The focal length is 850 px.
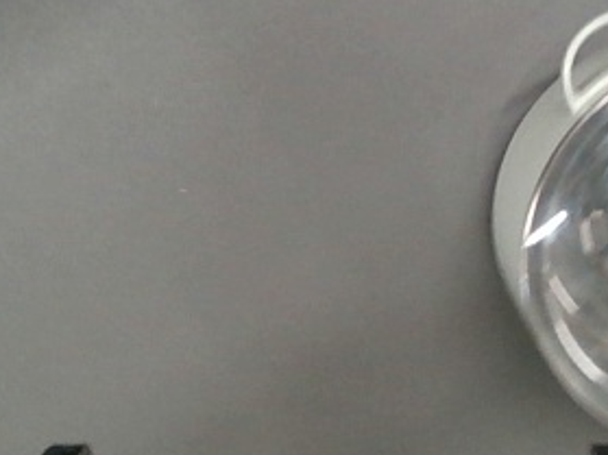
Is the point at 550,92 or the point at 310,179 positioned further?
the point at 310,179

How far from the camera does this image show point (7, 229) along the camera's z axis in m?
0.63

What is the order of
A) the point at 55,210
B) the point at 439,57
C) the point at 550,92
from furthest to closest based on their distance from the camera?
the point at 55,210
the point at 439,57
the point at 550,92

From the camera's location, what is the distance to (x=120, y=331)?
2.110 ft

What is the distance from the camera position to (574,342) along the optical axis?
0.49 meters

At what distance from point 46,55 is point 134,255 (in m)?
0.15

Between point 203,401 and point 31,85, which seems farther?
point 203,401

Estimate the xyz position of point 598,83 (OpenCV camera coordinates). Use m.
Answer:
(0.164, -0.080, 0.453)

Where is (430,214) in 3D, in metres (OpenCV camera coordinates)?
(0.091, -0.010, 0.600)

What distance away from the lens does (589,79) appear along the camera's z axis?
18.44 inches

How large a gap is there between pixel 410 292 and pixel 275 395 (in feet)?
0.42

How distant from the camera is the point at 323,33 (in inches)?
22.71

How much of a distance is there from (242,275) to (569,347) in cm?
24.5

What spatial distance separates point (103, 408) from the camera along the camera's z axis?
0.66 meters

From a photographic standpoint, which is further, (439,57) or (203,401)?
(203,401)

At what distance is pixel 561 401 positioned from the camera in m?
0.62

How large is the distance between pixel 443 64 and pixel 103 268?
0.29 metres

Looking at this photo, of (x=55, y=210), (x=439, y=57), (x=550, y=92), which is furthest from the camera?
(x=55, y=210)

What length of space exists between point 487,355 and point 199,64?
29.7 centimetres

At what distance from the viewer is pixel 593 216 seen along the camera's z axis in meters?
0.56

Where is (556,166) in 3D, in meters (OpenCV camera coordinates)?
(0.142, -0.034, 0.463)

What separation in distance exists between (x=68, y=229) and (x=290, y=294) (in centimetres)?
16.7

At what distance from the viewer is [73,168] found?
617 millimetres
